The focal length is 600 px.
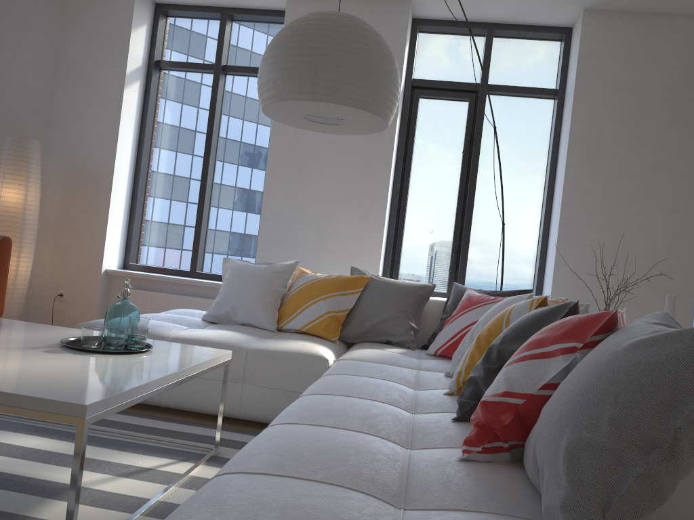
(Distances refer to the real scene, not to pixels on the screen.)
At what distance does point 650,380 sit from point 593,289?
373 cm

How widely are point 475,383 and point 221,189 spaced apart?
13.0ft

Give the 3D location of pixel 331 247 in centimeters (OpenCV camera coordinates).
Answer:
(-12, -10, 475)

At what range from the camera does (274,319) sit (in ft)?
11.6

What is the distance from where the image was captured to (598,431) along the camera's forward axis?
1.01 metres

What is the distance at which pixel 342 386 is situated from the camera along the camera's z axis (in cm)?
214

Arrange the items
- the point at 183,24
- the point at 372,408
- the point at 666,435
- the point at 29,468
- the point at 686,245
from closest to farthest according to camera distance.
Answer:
the point at 666,435 < the point at 372,408 < the point at 29,468 < the point at 686,245 < the point at 183,24

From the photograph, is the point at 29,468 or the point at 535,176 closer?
the point at 29,468

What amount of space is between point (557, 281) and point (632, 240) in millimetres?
619

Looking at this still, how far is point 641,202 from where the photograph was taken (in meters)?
4.44

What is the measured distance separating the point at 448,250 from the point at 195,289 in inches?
84.8

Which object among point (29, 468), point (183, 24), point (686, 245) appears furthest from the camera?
point (183, 24)

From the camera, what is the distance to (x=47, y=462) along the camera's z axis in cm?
221

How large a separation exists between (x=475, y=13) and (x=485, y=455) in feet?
14.0

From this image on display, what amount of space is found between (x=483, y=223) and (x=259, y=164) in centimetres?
202

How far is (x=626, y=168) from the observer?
4.46 metres

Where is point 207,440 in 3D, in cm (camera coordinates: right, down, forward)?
(-62, 81, 268)

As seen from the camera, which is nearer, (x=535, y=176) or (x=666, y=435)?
(x=666, y=435)

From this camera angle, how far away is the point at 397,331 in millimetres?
3456

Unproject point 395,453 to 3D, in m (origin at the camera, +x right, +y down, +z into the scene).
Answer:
(0.12, 0.47, 1.44)

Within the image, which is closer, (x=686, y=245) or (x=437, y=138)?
(x=686, y=245)

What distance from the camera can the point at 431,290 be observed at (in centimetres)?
369

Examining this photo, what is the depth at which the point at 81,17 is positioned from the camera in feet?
16.7
